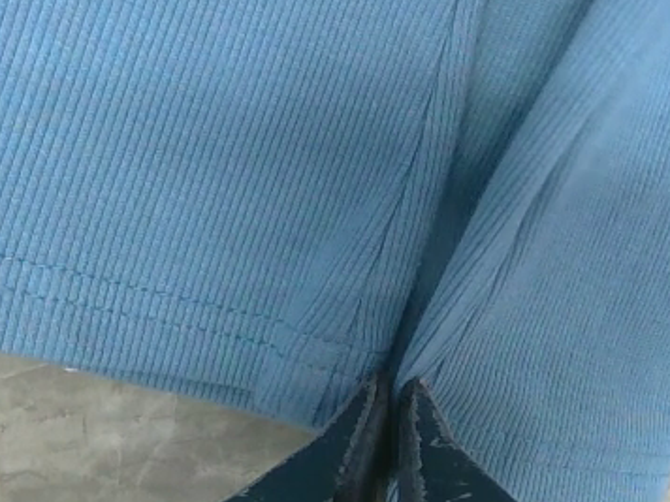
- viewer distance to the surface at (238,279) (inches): 6
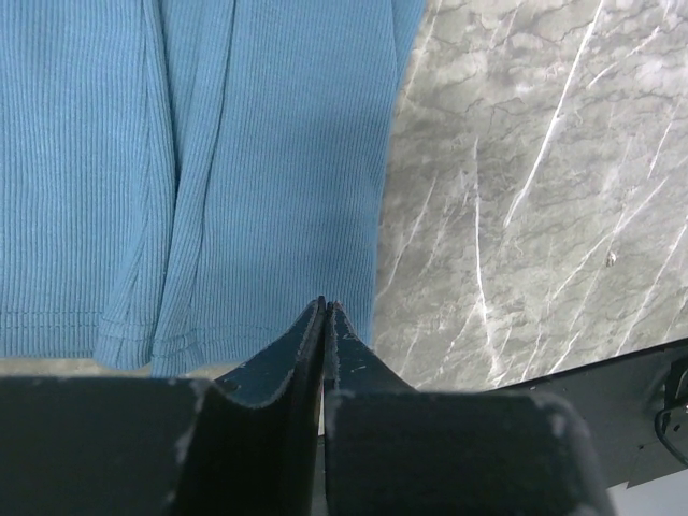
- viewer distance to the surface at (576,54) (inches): 8
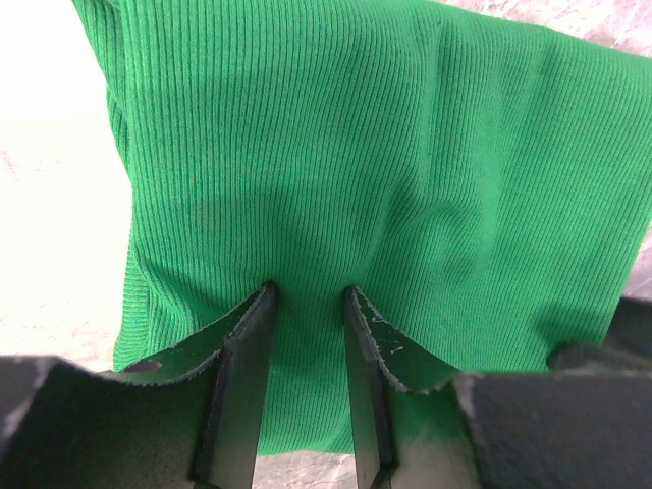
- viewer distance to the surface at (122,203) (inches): 5
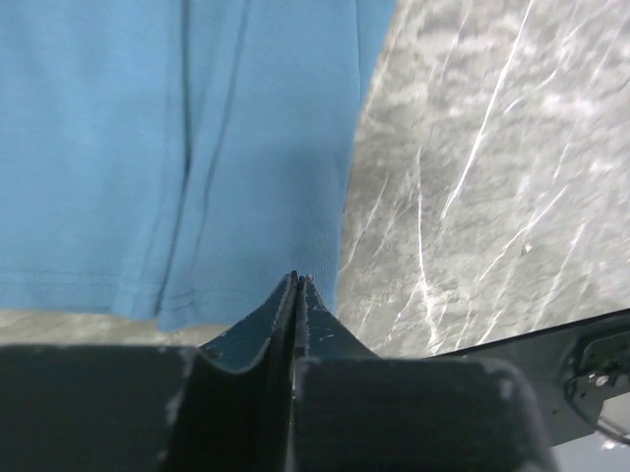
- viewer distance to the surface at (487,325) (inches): 11
